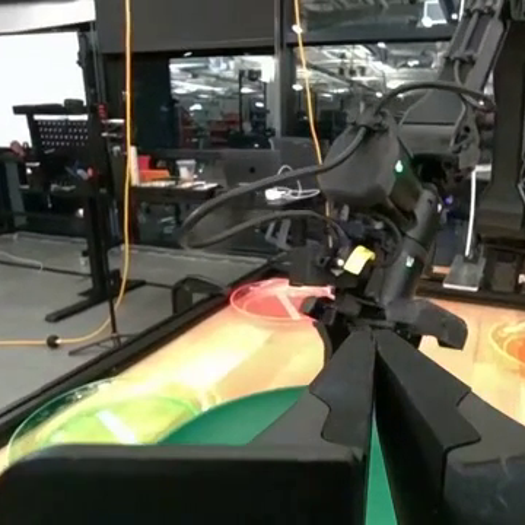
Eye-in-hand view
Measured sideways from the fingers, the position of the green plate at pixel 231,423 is 7.9 centimeters to the left.
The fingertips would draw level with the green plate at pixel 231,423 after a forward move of 18.5 centimeters.
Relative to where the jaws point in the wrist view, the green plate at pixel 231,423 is 16.8 centimeters down.
